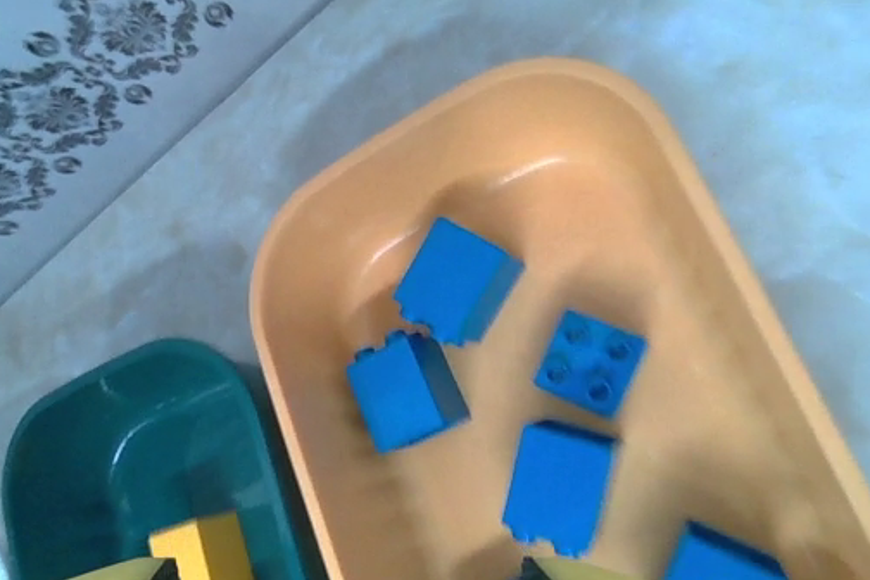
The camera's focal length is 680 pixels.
- If the blue lego located at (x=460, y=277) were mistakenly moved to exactly where the studded blue brick located at (x=717, y=568) is, would it shift to the left or right?
- right
- Would it be a mistake to describe the blue lego located at (x=460, y=277) as being to the left of the studded blue brick located at (x=717, y=568) in this photo?
- no
